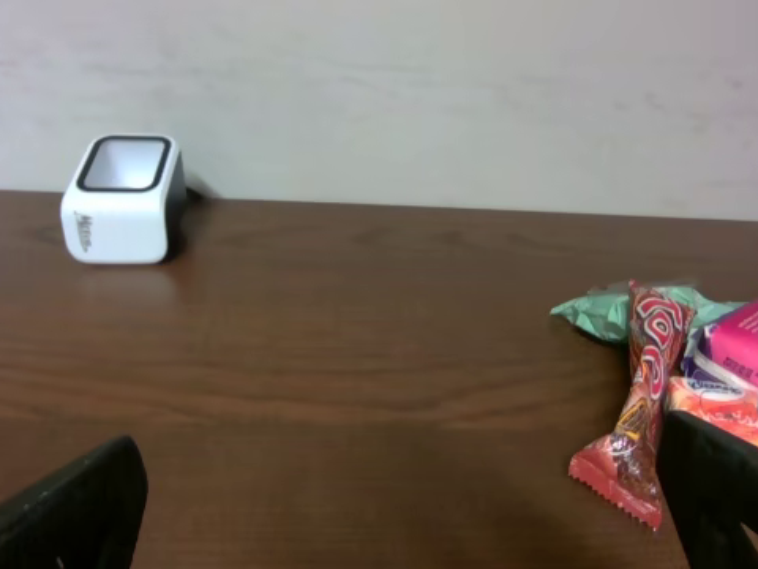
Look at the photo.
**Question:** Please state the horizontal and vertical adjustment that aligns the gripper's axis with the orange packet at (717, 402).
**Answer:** In the gripper frame, pointing the fingers straight at the orange packet at (717, 402) calls for a shift of 20.4 centimeters to the right and 12.6 centimeters down.

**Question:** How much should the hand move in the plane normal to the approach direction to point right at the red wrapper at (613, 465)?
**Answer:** Aligning the claw with the red wrapper at (613, 465) in gripper coordinates takes 12.4 centimeters to the right and 13.6 centimeters down.

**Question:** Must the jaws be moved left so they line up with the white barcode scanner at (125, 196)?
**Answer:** Yes.

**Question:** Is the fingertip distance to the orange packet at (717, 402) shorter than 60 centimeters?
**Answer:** Yes.

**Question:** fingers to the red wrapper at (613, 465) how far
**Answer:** 23.2 centimeters, roughly.

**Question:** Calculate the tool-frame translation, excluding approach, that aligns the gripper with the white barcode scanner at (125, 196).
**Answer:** It's 22.0 centimeters to the left and 4.1 centimeters down.

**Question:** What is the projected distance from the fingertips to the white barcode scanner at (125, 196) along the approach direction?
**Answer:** That'd be 34.4 centimeters.

